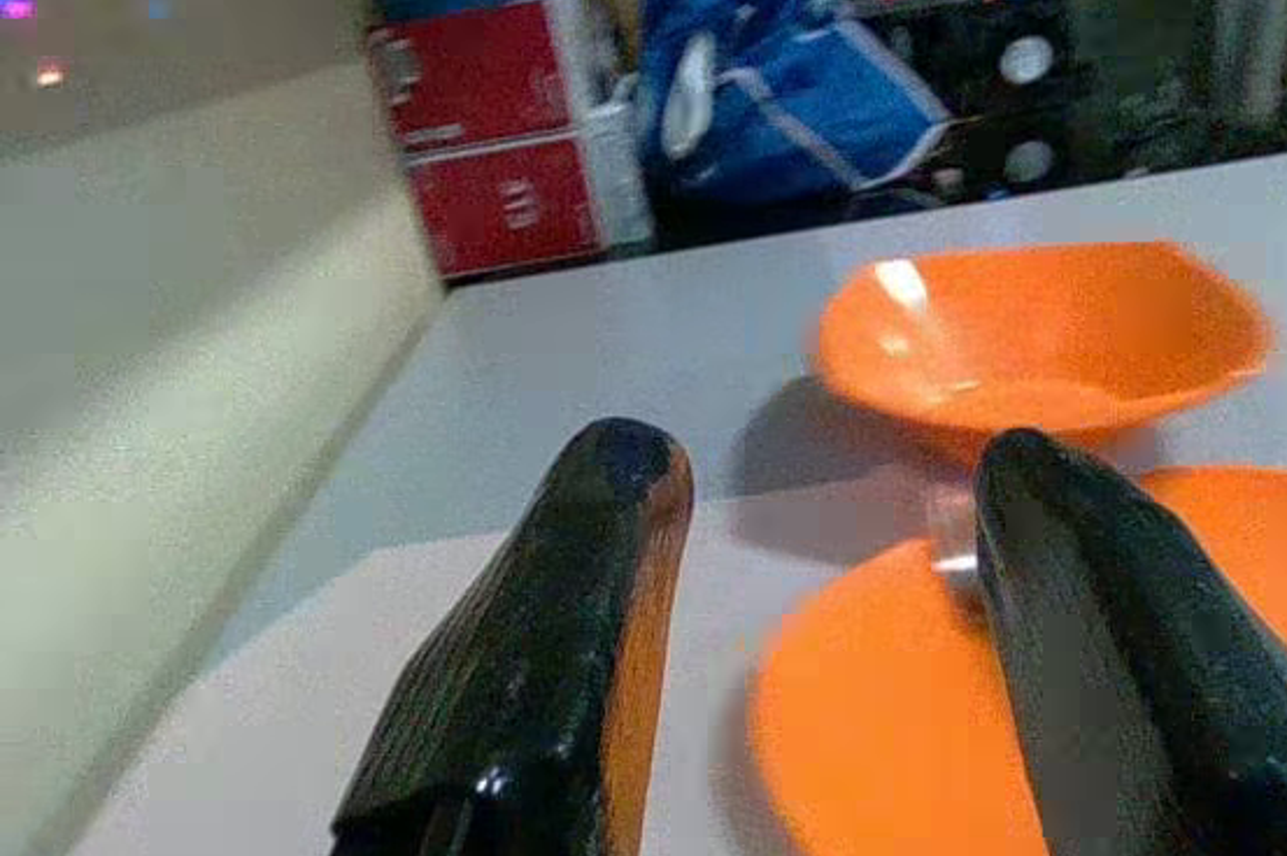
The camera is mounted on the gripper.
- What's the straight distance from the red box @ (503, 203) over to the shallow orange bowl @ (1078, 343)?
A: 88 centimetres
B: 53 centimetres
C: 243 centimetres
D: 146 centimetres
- B
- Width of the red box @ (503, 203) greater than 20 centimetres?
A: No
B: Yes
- A
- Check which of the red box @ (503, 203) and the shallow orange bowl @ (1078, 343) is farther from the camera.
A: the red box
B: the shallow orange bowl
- A
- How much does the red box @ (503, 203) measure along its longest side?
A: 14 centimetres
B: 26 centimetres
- A
